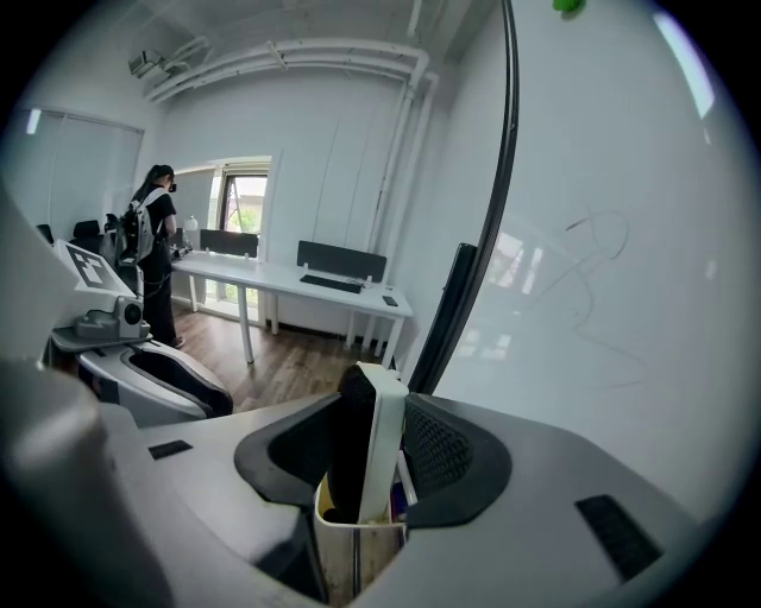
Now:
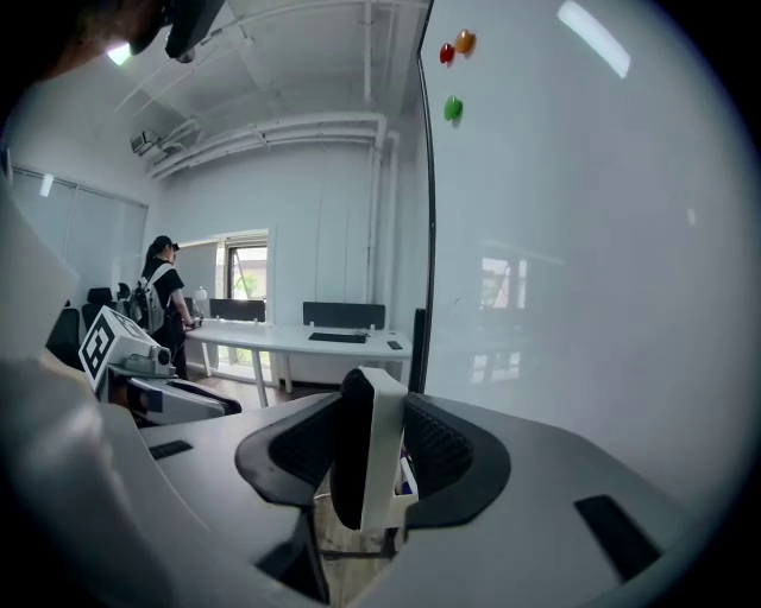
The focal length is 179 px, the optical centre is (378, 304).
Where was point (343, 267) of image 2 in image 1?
[348, 209]
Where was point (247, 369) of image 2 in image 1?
[234, 307]
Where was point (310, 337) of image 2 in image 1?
[302, 279]
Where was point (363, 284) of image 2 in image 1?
[367, 230]
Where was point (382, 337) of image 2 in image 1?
[378, 291]
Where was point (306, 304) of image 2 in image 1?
[302, 243]
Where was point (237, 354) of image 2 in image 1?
[225, 290]
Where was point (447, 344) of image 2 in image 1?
[537, 297]
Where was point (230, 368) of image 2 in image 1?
[217, 304]
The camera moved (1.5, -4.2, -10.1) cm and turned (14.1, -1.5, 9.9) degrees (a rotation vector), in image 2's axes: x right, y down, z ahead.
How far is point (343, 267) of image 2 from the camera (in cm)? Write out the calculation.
In image 1: (348, 209)
Lens distortion: too large to triangulate
Estimated depth: about 176.3 cm
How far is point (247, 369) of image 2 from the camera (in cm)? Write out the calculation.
In image 1: (234, 307)
Lens distortion: too large to triangulate
Estimated depth: about 194.4 cm
